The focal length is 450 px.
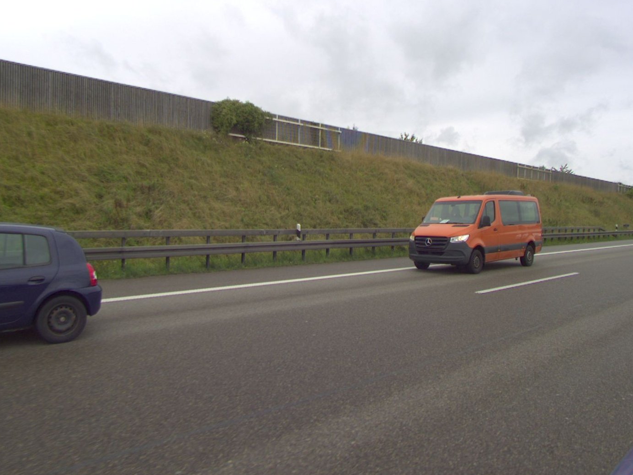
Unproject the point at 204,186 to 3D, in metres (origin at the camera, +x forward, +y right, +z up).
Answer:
(21.36, -5.37, 2.34)

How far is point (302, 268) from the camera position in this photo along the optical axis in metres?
14.1

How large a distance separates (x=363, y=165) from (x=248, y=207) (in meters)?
13.7

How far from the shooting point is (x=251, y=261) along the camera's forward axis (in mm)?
14930

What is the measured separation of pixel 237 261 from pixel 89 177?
7.90 metres

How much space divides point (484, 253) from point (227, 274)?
7455 mm

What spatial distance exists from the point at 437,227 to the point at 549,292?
435cm

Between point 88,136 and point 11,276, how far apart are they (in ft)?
58.2

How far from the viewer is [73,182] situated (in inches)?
676

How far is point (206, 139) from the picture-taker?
25568 mm

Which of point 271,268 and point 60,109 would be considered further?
point 60,109

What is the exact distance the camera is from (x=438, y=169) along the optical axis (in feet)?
133

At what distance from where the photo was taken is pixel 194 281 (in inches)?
427

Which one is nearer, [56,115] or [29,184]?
[29,184]

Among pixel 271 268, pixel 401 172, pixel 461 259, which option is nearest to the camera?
pixel 461 259

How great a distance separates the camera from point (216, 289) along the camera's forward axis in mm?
9503

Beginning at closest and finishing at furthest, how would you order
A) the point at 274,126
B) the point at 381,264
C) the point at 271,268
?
the point at 271,268 → the point at 381,264 → the point at 274,126

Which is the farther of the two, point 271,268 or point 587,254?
point 587,254

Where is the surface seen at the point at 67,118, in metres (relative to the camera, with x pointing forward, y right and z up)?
(20.64, -11.84, 5.42)

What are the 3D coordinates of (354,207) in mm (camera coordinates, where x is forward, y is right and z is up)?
(26409, 2177, 1693)

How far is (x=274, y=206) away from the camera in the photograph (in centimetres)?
2245

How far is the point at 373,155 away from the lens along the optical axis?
35588mm

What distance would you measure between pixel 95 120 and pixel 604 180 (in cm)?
8247
